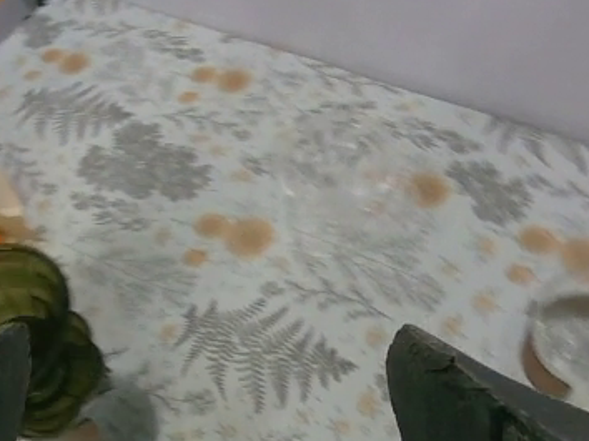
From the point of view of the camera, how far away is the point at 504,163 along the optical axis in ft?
2.112

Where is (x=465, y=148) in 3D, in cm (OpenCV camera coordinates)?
(16.3, -6.8, 65.9)

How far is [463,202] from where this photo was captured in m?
0.622

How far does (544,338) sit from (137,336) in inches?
13.01

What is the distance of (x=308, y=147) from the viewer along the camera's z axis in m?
0.681

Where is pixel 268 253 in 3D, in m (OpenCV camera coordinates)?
(-0.025, 0.031, 0.608)

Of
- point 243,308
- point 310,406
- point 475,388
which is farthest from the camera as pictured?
point 243,308

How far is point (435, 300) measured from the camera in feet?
1.849

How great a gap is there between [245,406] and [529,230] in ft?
0.960

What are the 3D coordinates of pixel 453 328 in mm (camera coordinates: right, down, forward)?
(129, 89, 548)

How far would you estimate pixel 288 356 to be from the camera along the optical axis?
543 mm

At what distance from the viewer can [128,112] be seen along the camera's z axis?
740 mm

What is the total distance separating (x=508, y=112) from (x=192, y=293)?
360mm

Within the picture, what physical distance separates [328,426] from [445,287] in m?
0.158

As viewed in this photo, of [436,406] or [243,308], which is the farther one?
[243,308]

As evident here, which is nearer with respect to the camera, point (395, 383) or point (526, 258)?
point (395, 383)

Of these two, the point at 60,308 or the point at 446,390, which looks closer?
the point at 446,390

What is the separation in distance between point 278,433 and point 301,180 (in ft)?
0.839

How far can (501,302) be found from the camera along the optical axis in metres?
0.558

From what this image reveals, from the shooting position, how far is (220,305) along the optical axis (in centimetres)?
57.9

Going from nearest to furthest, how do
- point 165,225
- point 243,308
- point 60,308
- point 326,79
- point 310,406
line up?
1. point 60,308
2. point 310,406
3. point 243,308
4. point 165,225
5. point 326,79

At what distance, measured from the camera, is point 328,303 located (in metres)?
0.571

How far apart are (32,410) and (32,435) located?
1.8 centimetres
